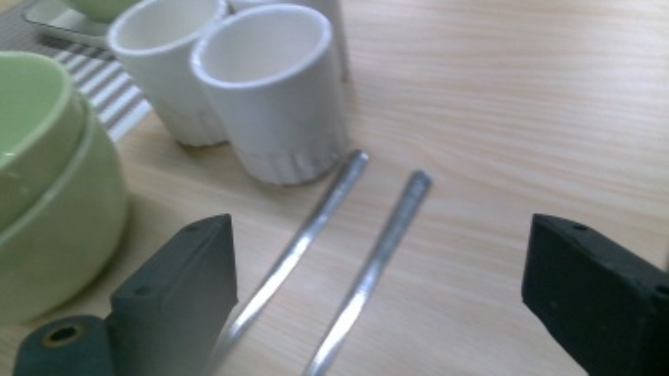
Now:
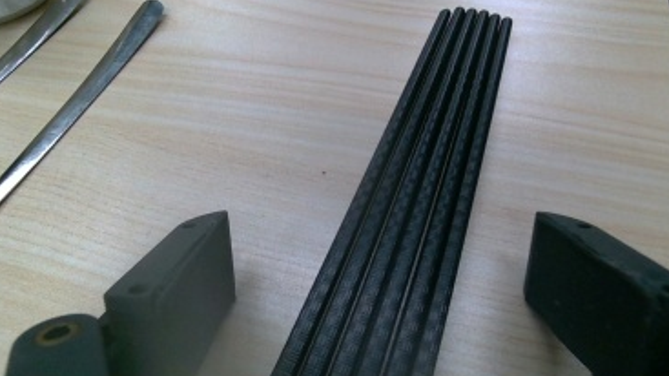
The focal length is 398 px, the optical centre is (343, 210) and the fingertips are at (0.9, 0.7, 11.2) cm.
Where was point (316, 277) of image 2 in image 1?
out of view
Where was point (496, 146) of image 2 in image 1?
out of view
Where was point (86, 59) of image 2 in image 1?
[373, 219]
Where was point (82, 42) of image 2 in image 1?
[367, 203]
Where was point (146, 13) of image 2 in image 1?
[416, 182]
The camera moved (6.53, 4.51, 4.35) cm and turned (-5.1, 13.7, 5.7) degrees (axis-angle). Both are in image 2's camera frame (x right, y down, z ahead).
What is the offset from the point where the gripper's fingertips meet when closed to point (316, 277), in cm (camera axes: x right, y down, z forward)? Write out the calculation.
In image 1: out of view, so can't triangulate
Depth ≈ 10.4 cm
Right of the camera = (x - centre x) × depth / focal length = (316 - 343) × 10.4 / 398 = -0.7 cm
Down from the camera = (y - centre y) × depth / focal length = (277 - 210) × 10.4 / 398 = 1.8 cm
From the fingertips = (right, down, depth) - fingertips = (-0.7, 1.8, 10.4) - (0.9, 0.7, 11.2) = (-1.6, 1.1, -0.8) cm
Would the fingertips close on that exact spot? yes
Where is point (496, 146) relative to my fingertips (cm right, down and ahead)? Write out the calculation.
In image 1: out of view, so can't triangulate
Depth ≈ 12.6 cm
Right of the camera = (x - centre x) × depth / focal length = (496 - 343) × 12.6 / 398 = 4.8 cm
Down from the camera = (y - centre y) × depth / focal length = (146 - 210) × 12.6 / 398 = -2.0 cm
From the fingertips = (right, down, depth) - fingertips = (4.8, -2.0, 12.6) - (0.9, 0.7, 11.2) = (3.9, -2.7, 1.4) cm
Would the fingertips close on that exact spot? no
